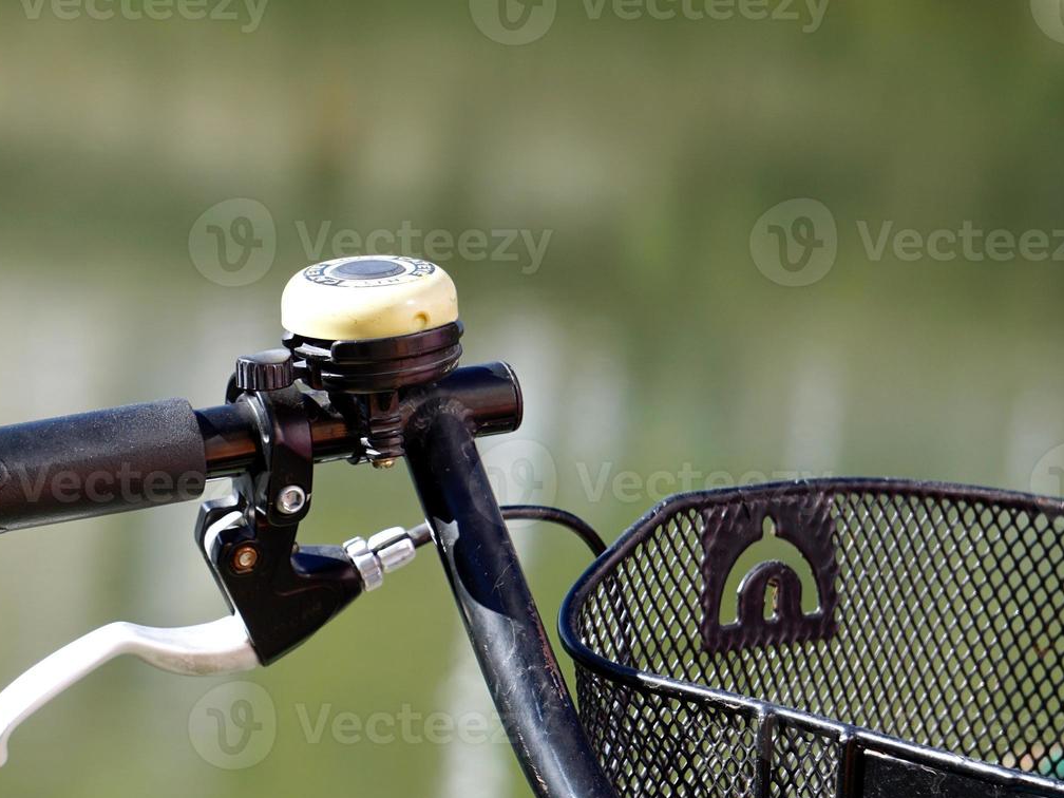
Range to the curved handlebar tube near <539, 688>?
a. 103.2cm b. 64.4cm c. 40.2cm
b
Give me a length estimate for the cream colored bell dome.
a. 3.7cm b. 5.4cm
b
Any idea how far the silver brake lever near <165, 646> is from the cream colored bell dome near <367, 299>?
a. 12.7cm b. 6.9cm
a
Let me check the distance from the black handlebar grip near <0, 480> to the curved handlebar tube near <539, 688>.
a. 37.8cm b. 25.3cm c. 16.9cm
c
